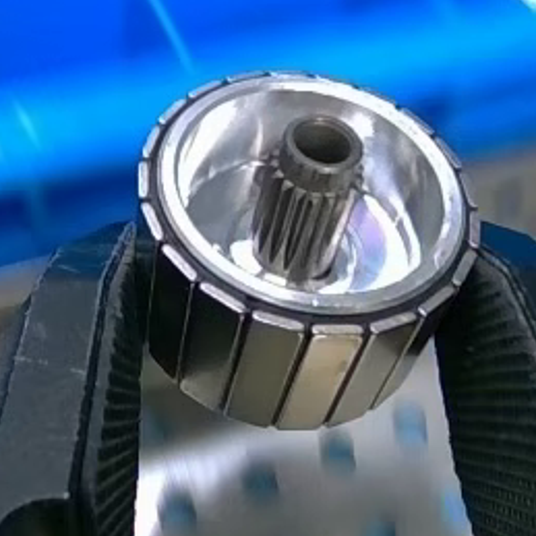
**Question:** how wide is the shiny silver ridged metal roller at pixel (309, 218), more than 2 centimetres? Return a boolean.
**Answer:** True

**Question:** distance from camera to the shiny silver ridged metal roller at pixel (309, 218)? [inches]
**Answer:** 3.2 inches

